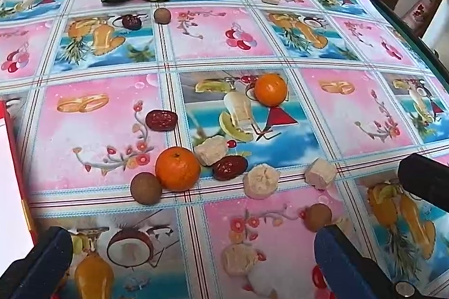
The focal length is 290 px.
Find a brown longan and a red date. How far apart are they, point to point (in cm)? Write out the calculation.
Brown longan: pixel (146, 188), depth ≈ 20.1 cm
Red date: pixel (229, 167), depth ≈ 22.4 cm
Offset across the image ≈ 6.3 cm
Depth offset = 22.4 − 20.1 = 2.3 cm
Straight-line distance = √(offset across the image² + depth offset²) = √(6.3² + 2.3²) = 6.7 cm
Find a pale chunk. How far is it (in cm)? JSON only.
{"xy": [238, 259], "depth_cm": 18.1}
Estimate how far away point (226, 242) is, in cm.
20.2
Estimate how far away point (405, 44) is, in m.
0.419
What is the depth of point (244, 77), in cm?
30.5
